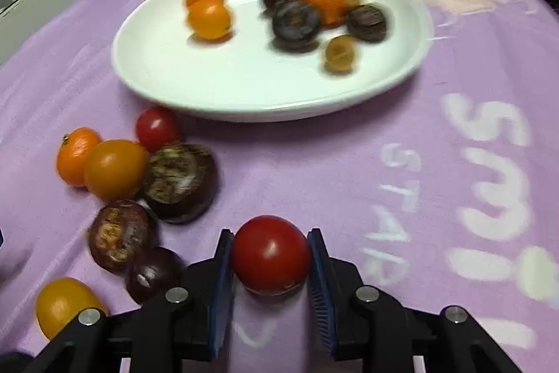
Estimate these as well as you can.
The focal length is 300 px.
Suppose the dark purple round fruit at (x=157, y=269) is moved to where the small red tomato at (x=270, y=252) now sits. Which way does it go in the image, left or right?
right

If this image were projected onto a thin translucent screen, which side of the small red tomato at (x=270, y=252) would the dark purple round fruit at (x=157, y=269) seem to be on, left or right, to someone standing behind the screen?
right

